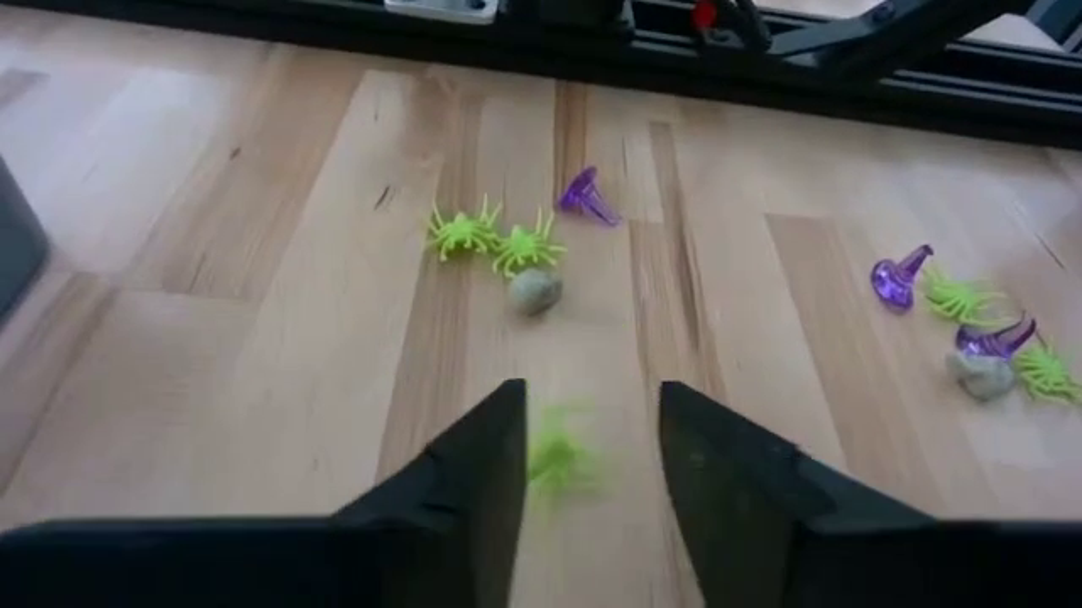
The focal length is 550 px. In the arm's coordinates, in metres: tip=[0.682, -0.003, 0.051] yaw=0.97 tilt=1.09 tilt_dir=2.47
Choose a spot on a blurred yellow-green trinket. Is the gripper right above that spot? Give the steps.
Blurred yellow-green trinket: at (558, 456)
Where the gripper would land: (565, 491)
Error right in the picture ≈ -0.002 m
Error up in the picture ≈ 0.010 m
Picture right, in the arm's axes = (cos(yaw), sin(yaw)) = (cos(0.97), sin(0.97)) = (0.565, 0.825)
Picture up, in the arm's axes = (-sin(yaw), cos(yaw)) = (-0.825, 0.565)
Move = error right · picture right + error up · picture up = -0.002 · (0.565, 0.825) + 0.010 · (-0.825, 0.565) = (-0.009, 0.004) m
Goal = tip + move = (0.682, -0.003) + (-0.009, 0.004) = (0.673, 0.001) m
Length of the move = √((-0.009)² + 0.004²) = 0.010 m
Lined up (within 0.02 m)? 0.010 < 0.02, so yes
